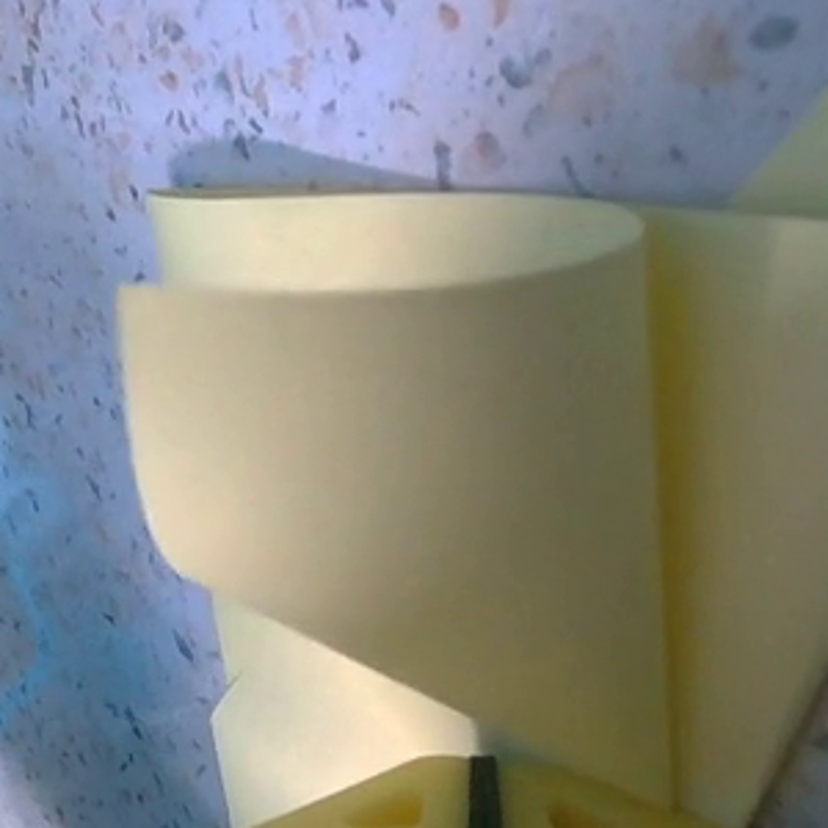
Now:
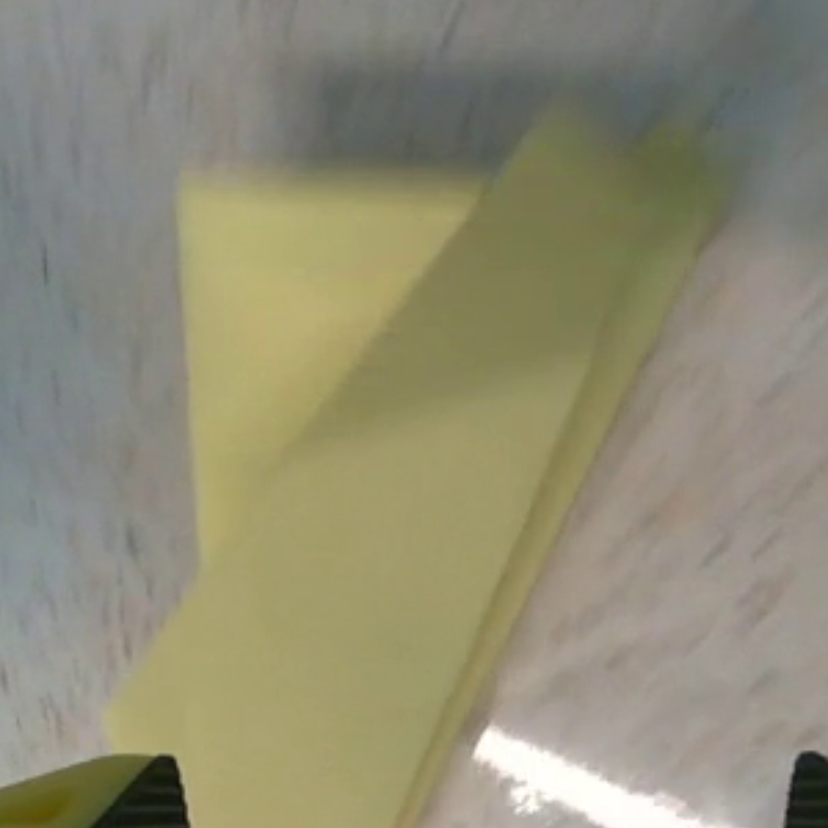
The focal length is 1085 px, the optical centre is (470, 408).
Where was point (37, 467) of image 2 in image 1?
[37, 593]
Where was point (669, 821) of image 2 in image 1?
out of view
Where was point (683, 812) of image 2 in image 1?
out of view
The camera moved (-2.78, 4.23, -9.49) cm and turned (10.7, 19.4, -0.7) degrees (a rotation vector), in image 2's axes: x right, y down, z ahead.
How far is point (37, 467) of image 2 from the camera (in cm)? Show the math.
In image 1: (37, 593)
Lens distortion: small
Corrected for the turn = (37, 593) rotated by (-10.7, -19.4, 0.7) degrees = (-531, 878)
Disparity in x = -531 − 37 = -568 px
Pixels from centre = -531 − 470 = -1001 px
Depth = (focal length × move right − pixels from centre × move ahead) / disparity = (1085 × (-2.78) − (-1001) × (-9.49)) / (-568) = (-3016.3 − 9499.49) / (-568) = -12515.79 / (-568) = 22.0 cm
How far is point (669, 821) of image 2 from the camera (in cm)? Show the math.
In image 1: out of view, so can't triangulate
Depth by eye ≈ 17.0 cm
